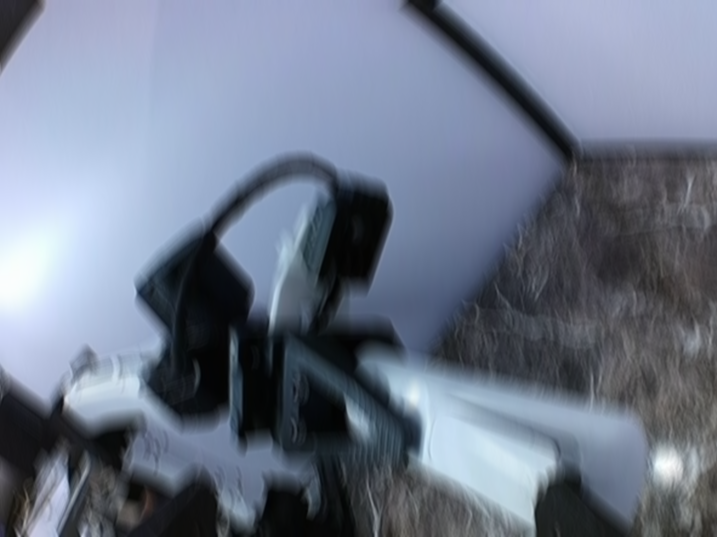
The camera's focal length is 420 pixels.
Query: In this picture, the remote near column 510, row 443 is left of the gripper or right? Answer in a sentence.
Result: To line up with the remote near column 510, row 443, the gripper must shift right.
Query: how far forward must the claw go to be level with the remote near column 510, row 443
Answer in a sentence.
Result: Along the tool axis, the remote near column 510, row 443 sits beyond the tool tip by 26 millimetres.
